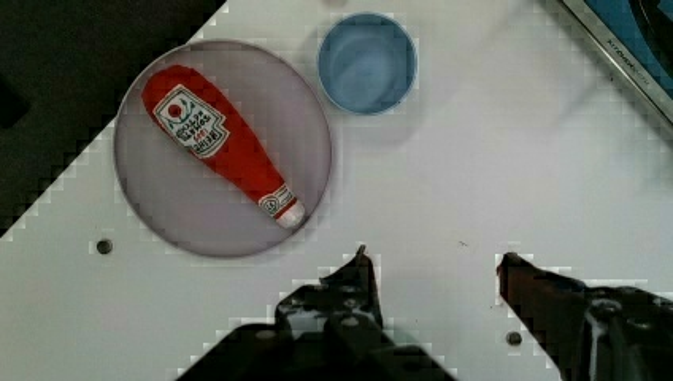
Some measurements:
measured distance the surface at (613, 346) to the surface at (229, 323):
54.5 cm
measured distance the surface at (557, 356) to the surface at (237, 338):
9.6 cm
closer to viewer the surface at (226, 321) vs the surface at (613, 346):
the surface at (613, 346)
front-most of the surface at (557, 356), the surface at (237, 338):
the surface at (237, 338)
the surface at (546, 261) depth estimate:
61.2 cm
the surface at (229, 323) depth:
60.0 cm
